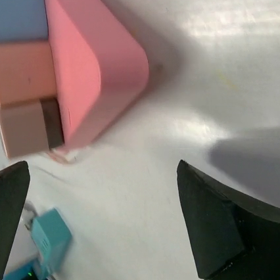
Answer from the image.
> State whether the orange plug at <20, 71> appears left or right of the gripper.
My answer: left.
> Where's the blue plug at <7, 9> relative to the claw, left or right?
Pretty sure it's left.
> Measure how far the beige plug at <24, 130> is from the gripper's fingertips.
The beige plug at <24, 130> is 0.076 m away.
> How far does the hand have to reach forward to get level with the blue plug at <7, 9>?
Roughly 0.087 m ahead of the tips.
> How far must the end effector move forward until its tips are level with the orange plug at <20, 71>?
Around 0.066 m forward.
